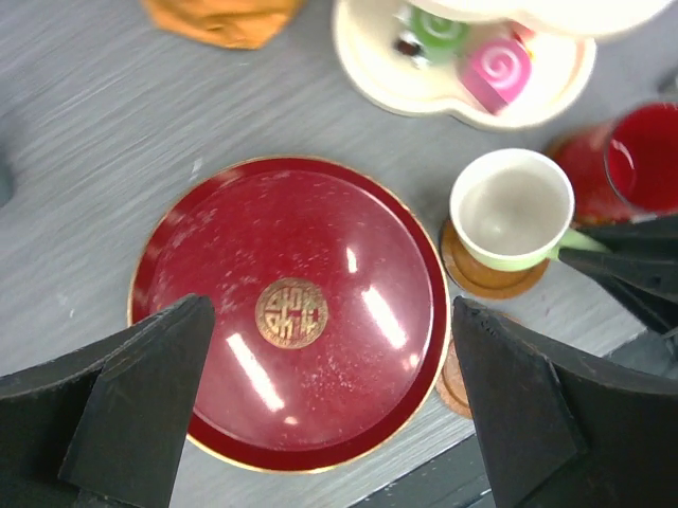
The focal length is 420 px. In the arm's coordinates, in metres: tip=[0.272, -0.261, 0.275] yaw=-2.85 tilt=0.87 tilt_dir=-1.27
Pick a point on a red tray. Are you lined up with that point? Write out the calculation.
Red tray: pixel (319, 270)
Going straight down, the gripper lands at: (333, 272)
Offset right in the image ≈ -0.014 m
Offset up in the image ≈ 0.001 m
Image right, in the arm's axes = (cos(yaw), sin(yaw)) = (cos(-2.85), sin(-2.85)) = (-0.958, -0.287)
Image up, in the arm's axes = (-sin(yaw), cos(yaw)) = (0.287, -0.958)
Move = offset right * image right + offset up * image up = -0.014 * (-0.958, -0.287) + 0.001 * (0.287, -0.958) = (0.014, 0.003) m
Goal = tip + move = (0.272, -0.261) + (0.014, 0.003) = (0.286, -0.258) m
Distance to move = sqrt(0.014^2 + 0.003^2) = 0.014 m
Lined up (within 0.02 m)? 0.014 < 0.02, so yes
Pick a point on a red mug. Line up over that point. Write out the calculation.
Red mug: pixel (620, 163)
Going straight down, the gripper lands at: (333, 272)
Offset right in the image ≈ 0.280 m
Offset up in the image ≈ 0.107 m
Image right, in the arm's axes = (cos(yaw), sin(yaw)) = (cos(-2.85), sin(-2.85)) = (-0.958, -0.287)
Image up, in the arm's axes = (-sin(yaw), cos(yaw)) = (0.287, -0.958)
Move = offset right * image right + offset up * image up = 0.280 * (-0.958, -0.287) + 0.107 * (0.287, -0.958) = (-0.238, -0.183) m
Goal = tip + move = (0.272, -0.261) + (-0.238, -0.183) = (0.034, -0.444) m
Distance to move = sqrt((-0.238)^2 + (-0.183)^2) = 0.300 m
Already lined up (within 0.02 m)? 0.300 >= 0.02, so no
